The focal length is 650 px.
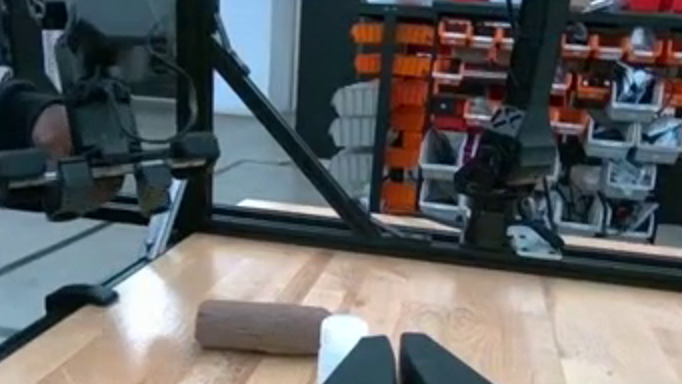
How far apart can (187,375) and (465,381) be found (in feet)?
1.401

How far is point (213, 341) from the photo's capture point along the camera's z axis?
0.504 meters

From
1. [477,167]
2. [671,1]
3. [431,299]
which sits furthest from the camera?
[671,1]

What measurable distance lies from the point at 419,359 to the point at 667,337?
1.972 ft

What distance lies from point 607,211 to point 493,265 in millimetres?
1713

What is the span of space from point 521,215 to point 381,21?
208.7 centimetres

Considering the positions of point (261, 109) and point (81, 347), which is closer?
point (81, 347)

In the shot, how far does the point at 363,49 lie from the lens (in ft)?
9.100

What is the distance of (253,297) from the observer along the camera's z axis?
0.629 meters

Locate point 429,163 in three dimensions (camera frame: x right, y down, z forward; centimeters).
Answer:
(34.2, -10.9, 256.8)

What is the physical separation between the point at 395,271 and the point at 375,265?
25 millimetres

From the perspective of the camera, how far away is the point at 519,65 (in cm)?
69.7

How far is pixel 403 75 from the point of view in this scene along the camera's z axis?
2689 millimetres

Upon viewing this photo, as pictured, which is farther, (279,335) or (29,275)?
(29,275)

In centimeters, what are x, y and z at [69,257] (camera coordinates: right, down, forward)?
(-128.8, 30.8, 302.8)

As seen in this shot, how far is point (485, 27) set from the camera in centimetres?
233.2

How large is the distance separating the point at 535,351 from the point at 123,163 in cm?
37.5

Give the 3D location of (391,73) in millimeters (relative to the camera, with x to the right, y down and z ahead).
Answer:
(201, -477, 2691)

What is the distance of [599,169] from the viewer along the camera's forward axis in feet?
7.420

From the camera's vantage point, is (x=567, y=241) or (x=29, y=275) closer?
(x=567, y=241)

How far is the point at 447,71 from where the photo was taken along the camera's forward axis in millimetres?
2443

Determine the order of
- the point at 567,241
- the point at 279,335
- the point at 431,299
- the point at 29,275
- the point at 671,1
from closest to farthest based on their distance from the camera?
1. the point at 279,335
2. the point at 431,299
3. the point at 567,241
4. the point at 671,1
5. the point at 29,275

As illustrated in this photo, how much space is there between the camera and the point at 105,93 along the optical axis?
48.6 cm
